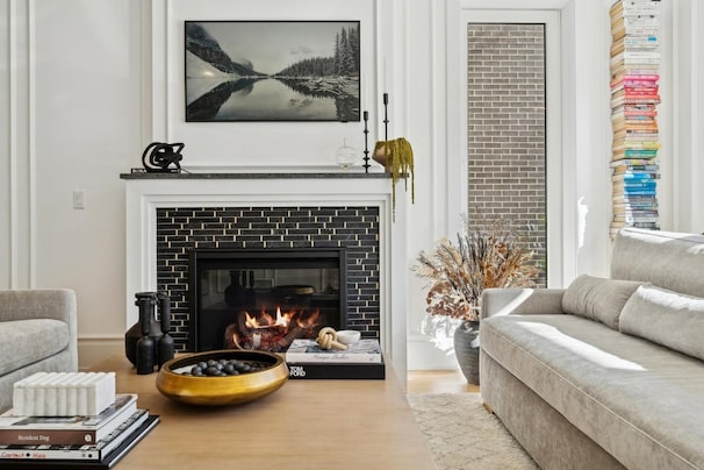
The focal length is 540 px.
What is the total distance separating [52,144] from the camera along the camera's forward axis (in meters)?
3.48

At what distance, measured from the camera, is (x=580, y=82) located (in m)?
3.64

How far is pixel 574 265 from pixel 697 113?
1218 mm

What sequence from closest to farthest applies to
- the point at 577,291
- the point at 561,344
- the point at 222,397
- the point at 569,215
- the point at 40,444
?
the point at 40,444 < the point at 222,397 < the point at 561,344 < the point at 577,291 < the point at 569,215

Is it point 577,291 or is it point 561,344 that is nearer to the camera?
point 561,344

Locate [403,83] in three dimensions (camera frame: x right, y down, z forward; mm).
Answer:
(337, -990, 3558)

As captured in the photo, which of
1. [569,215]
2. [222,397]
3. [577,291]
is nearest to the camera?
[222,397]

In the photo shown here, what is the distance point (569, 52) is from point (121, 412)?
3.57 metres

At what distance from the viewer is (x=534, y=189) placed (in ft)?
12.5

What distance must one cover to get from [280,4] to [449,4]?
3.62ft

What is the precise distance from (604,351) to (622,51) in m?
2.47

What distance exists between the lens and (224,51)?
3479 millimetres

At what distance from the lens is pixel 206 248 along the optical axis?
318 centimetres

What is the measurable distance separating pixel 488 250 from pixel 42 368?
2.37m

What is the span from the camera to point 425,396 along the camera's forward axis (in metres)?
2.95

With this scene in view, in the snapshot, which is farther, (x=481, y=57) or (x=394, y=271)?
(x=481, y=57)

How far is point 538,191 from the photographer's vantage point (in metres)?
3.81

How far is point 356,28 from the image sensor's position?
11.4ft

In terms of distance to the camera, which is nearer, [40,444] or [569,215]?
[40,444]

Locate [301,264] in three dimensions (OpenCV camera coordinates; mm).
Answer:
(-299, 175, 3209)

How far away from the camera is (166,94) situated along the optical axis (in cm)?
345

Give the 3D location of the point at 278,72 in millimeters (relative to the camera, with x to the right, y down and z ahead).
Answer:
(-475, -1042, 3493)

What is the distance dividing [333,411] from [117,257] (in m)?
2.58
